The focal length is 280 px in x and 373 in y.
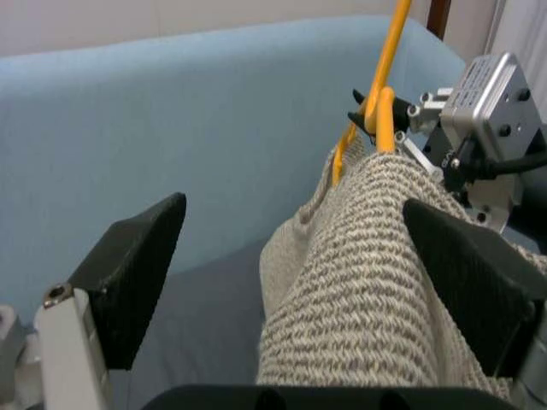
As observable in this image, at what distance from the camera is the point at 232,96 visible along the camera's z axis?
0.602 meters

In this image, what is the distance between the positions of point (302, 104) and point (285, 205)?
20.9cm

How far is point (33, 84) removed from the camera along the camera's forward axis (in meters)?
0.473

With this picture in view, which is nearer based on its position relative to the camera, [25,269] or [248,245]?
[25,269]

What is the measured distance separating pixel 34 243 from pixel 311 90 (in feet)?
2.068

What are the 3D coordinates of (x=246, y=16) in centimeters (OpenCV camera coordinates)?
(-5.9, -34.3, 66.5)

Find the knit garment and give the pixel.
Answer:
(376,282)

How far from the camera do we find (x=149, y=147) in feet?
1.870

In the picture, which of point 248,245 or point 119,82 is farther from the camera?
point 248,245

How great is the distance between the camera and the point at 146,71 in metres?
0.532

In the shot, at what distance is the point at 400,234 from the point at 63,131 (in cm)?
58.9

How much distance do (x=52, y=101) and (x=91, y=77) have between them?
71 mm

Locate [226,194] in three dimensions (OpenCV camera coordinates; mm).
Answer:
(-109, -22, 675)

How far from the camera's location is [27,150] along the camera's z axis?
1.604 ft

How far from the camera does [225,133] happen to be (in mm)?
622

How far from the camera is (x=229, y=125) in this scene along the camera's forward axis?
24.48 inches

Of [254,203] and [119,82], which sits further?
[254,203]

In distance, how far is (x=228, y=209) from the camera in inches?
27.32
